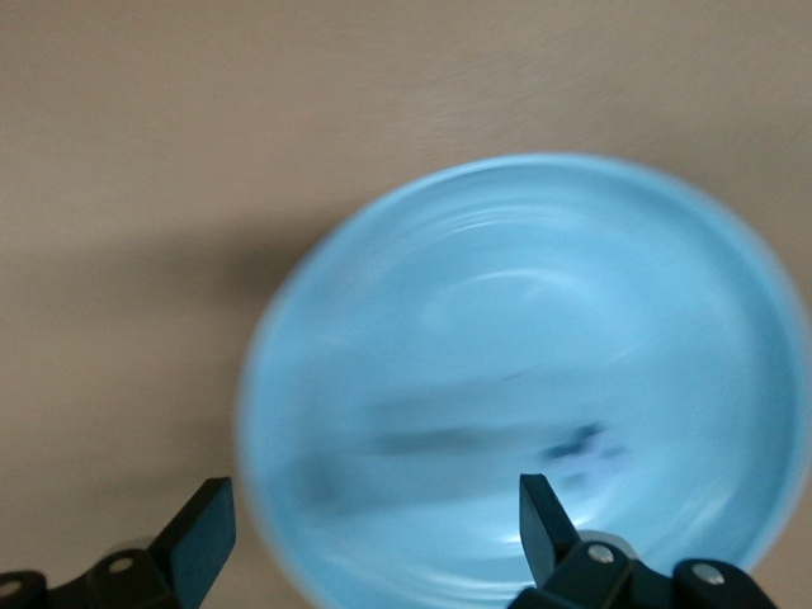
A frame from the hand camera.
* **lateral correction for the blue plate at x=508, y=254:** right
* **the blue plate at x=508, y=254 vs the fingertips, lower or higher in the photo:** higher
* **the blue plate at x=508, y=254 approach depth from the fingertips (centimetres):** 2.1
